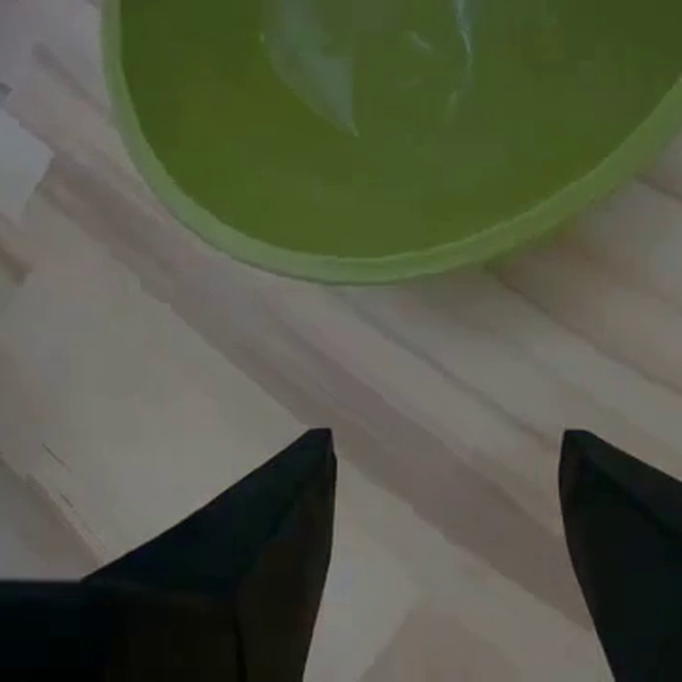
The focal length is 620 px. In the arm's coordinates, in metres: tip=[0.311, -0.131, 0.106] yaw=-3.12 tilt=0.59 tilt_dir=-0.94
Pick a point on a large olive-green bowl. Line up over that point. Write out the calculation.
Large olive-green bowl: at (421, 114)
Spot straight below the gripper: (534, 431)
Offset right in the image ≈ -0.037 m
Offset up in the image ≈ 0.119 m
Image right, in the arm's axes = (cos(yaw), sin(yaw)) = (cos(-3.12), sin(-3.12)) = (-1.000, -0.022)
Image up, in the arm's axes = (-sin(yaw), cos(yaw)) = (0.022, -1.000)
Move = offset right * image right + offset up * image up = -0.037 * (-1.000, -0.022) + 0.119 * (0.022, -1.000) = (0.040, -0.118) m
Goal = tip + move = (0.311, -0.131) + (0.040, -0.118) = (0.351, -0.249) m
Length of the move = sqrt(0.040^2 + (-0.118)^2) = 0.125 m
Already lined up (within 0.02 m)? 0.125 >= 0.02, so no
